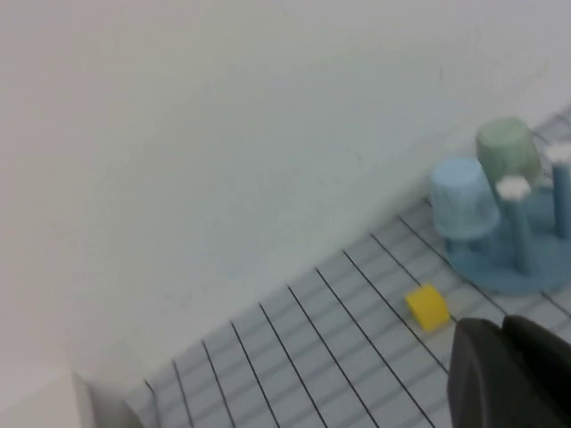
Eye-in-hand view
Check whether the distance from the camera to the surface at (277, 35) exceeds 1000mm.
no
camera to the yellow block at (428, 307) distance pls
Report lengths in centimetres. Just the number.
62.3
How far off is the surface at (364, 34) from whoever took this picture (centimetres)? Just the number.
65.0
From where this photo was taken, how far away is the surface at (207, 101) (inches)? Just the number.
23.8
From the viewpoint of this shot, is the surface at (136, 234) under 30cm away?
no
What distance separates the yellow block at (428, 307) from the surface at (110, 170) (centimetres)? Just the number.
38.8
